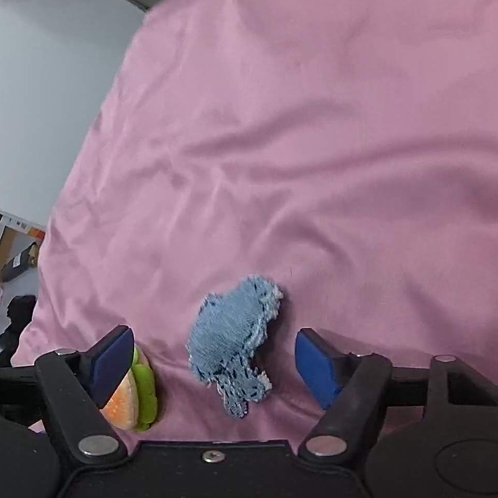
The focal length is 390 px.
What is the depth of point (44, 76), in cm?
115.4
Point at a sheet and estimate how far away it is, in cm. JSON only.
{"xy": [384, 131], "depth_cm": 15.3}
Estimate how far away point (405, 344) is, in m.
0.120
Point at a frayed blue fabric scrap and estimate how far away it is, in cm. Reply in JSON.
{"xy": [236, 341], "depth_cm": 17.0}
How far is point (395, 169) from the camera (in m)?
0.144
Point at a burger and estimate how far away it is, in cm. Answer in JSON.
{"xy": [135, 393], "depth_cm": 20.5}
